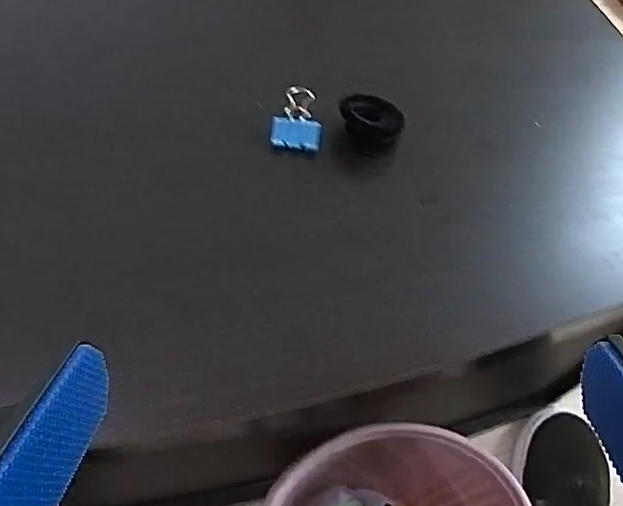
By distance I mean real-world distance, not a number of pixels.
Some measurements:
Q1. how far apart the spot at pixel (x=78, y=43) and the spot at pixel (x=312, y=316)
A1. 0.234 m

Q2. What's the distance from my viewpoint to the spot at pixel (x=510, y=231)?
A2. 0.312 m

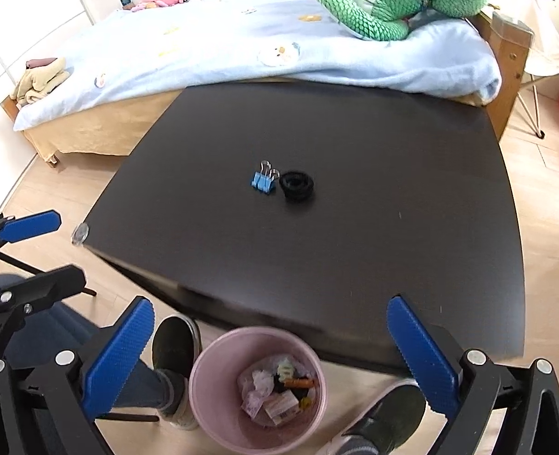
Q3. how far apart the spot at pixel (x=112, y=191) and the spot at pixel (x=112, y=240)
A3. 0.100 m

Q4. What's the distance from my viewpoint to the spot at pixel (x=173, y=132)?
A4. 0.441 m

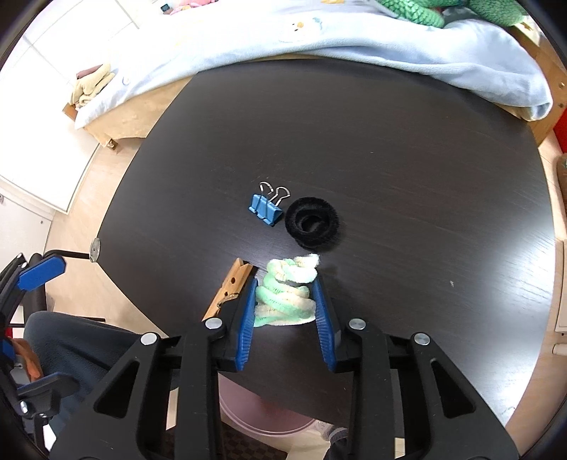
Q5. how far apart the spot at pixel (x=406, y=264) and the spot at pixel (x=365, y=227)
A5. 0.042 m

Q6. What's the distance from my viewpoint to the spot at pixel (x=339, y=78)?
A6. 0.218 m

